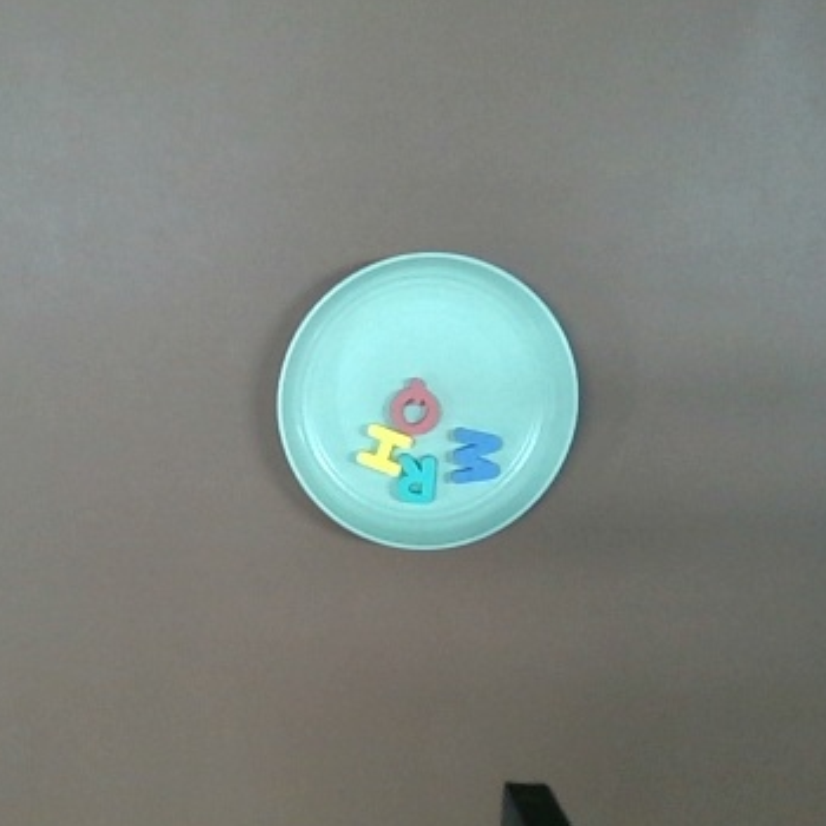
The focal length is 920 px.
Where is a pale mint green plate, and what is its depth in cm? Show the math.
Position in the image: (451, 319)
Endpoints: (277, 401), (577, 401)
Size in the image = 577 - 277 = 300 px
Actual size ~ 20.0 cm
Depth = focal length * actual size / size in the image = 920 * 20.0 / 300 = 61.3 cm
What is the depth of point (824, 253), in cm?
60.9
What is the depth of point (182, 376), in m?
0.63
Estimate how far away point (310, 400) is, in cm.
62.8
